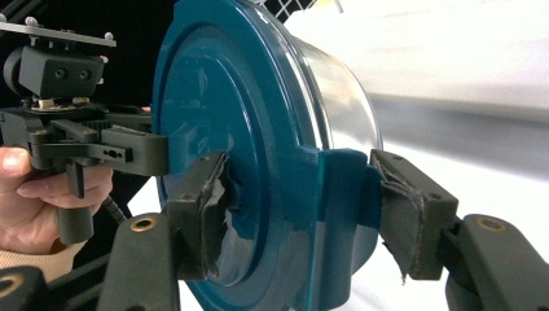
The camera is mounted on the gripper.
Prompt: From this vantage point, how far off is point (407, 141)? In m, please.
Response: 0.250

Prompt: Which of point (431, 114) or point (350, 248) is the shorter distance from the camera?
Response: point (350, 248)

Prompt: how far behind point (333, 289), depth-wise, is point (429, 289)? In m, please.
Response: 0.107

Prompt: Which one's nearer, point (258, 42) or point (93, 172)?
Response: point (258, 42)

